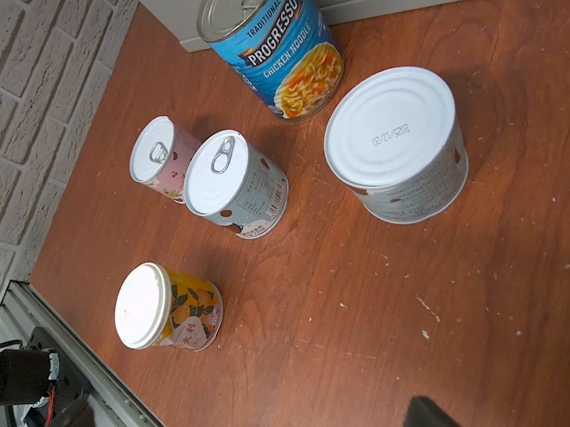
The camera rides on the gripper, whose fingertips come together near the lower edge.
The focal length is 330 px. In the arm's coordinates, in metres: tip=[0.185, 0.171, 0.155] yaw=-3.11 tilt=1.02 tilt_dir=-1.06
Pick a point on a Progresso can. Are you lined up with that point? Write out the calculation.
Progresso can: at (271, 27)
Where the gripper would land if lowered straight down: (393, 391)
Error right in the picture ≈ -0.023 m
Error up in the picture ≈ 0.230 m
Picture right, in the arm's axes = (cos(yaw), sin(yaw)) = (cos(-3.11), sin(-3.11)) = (-1.000, -0.032)
Picture up, in the arm's axes = (-sin(yaw), cos(yaw)) = (0.032, -1.000)
Move = error right * picture right + error up * picture up = -0.023 * (-1.000, -0.032) + 0.230 * (0.032, -1.000) = (0.030, -0.229) m
Goal = tip + move = (0.185, 0.171) + (0.030, -0.229) = (0.215, -0.058) m
Length of the move = sqrt(0.030^2 + (-0.229)^2) = 0.231 m
Lined up (within 0.02 m)? 0.231 >= 0.02, so no
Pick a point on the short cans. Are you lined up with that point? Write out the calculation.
Short cans: at (394, 145)
Where the gripper would land if lowered straight down: (393, 391)
Error right in the picture ≈ 0.037 m
Error up in the picture ≈ 0.126 m
Picture right, in the arm's axes = (cos(yaw), sin(yaw)) = (cos(-3.11), sin(-3.11)) = (-1.000, -0.032)
Picture up, in the arm's axes = (-sin(yaw), cos(yaw)) = (0.032, -1.000)
Move = error right * picture right + error up * picture up = 0.037 * (-1.000, -0.032) + 0.126 * (0.032, -1.000) = (-0.033, -0.127) m
Goal = tip + move = (0.185, 0.171) + (-0.033, -0.127) = (0.152, 0.044) m
Length of the move = sqrt((-0.033)^2 + (-0.127)^2) = 0.131 m
Lined up (within 0.02 m)? 0.131 >= 0.02, so no
